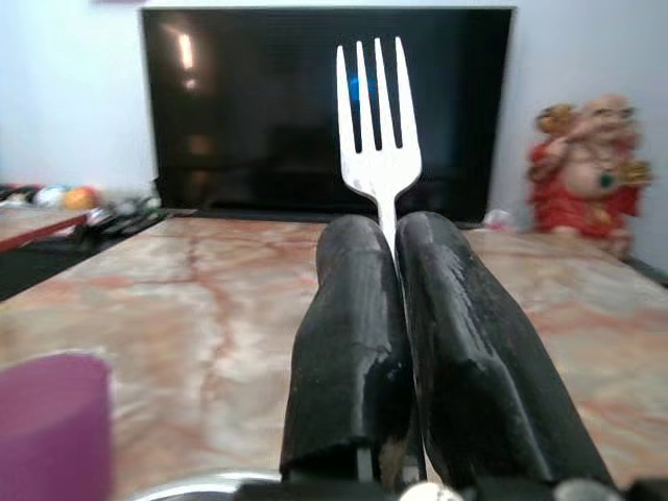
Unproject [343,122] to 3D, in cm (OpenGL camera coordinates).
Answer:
(0.4, 3.8, -13.1)

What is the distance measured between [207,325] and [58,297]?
0.224 metres

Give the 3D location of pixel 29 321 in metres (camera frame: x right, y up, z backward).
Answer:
(-0.348, -0.089, -0.485)

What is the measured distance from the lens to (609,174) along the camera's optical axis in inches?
44.49

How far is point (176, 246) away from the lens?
2.504 feet

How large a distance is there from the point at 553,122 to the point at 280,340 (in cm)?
111.8

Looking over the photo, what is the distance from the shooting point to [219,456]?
297mm

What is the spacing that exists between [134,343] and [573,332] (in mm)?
479

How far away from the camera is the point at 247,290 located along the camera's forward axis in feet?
1.874

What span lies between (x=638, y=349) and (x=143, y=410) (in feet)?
1.592

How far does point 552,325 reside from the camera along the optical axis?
48.9cm

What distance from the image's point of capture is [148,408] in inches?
13.60

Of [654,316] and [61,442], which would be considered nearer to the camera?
[61,442]

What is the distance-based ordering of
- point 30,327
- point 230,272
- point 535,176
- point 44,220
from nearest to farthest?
point 30,327 < point 230,272 < point 44,220 < point 535,176

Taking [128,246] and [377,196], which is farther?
[128,246]

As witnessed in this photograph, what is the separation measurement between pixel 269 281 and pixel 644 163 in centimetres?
111.5

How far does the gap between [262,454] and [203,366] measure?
13.1 cm

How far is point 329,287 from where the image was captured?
0.074 meters

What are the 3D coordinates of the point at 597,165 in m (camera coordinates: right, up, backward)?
(0.721, 0.215, -1.138)

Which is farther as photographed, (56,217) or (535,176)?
(535,176)

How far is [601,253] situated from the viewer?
788 millimetres

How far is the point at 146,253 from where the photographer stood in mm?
722

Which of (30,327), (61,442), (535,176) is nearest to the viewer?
(61,442)
